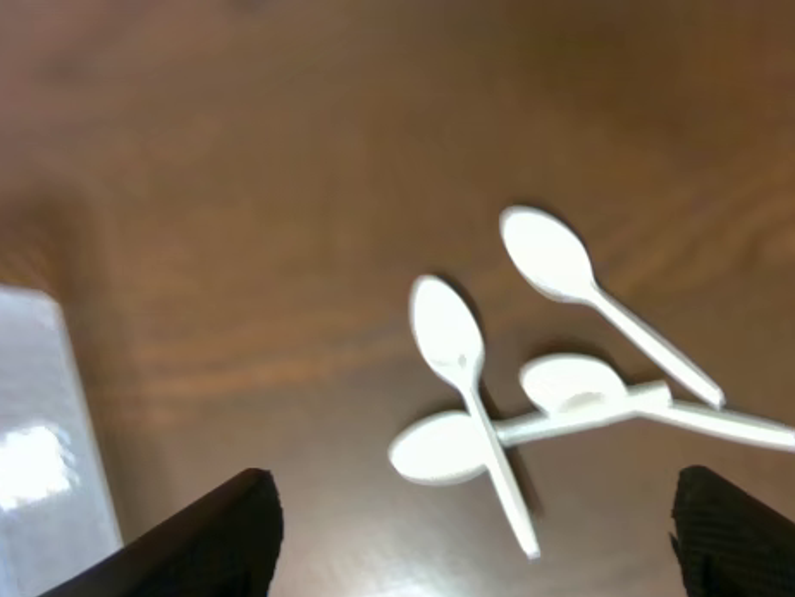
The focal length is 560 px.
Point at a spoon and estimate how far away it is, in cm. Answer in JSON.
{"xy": [443, 320], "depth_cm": 35.1}
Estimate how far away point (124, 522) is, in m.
0.364
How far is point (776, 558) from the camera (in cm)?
6.5
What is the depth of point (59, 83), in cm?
38.0
